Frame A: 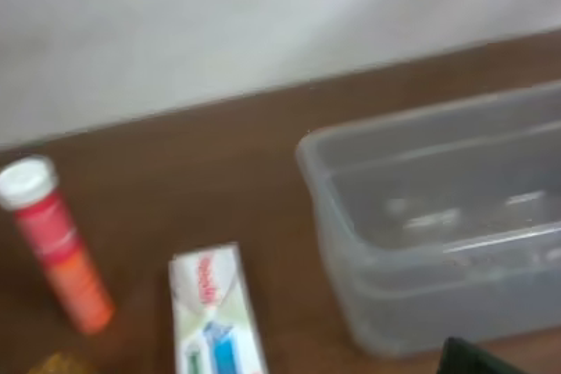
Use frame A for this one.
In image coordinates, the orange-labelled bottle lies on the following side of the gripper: left.
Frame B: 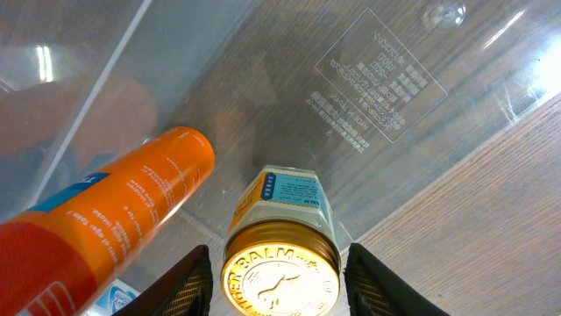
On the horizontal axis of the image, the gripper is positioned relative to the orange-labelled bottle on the right.
